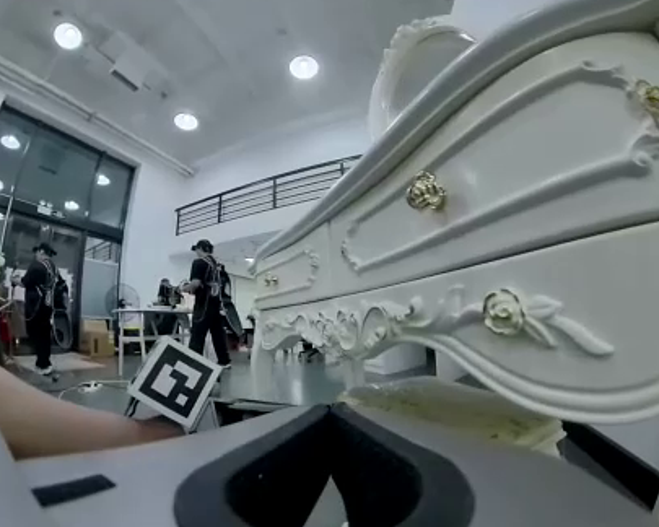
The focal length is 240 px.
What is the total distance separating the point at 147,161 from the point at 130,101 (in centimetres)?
150.4

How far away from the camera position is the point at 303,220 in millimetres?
427

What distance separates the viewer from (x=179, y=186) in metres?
6.055

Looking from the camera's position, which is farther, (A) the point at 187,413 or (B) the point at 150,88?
(B) the point at 150,88

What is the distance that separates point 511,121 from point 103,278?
242.67 inches

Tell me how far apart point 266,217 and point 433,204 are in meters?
5.105

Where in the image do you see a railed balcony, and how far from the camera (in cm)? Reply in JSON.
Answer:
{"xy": [266, 192], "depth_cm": 519.0}

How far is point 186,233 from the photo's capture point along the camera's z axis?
5.613 metres

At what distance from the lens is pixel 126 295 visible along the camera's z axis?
14.002 ft

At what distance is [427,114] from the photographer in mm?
189

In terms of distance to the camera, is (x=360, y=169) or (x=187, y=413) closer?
(x=187, y=413)

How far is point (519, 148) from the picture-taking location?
4.98 inches

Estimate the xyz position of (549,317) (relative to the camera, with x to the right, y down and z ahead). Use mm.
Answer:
(120, 27, 106)

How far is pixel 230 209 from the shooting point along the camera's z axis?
5.371m

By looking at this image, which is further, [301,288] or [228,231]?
[228,231]

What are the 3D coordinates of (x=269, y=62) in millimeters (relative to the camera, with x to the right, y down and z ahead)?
(-1222, -4165, 4320)

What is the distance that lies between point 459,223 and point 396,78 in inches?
38.57

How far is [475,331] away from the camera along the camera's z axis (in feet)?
0.504
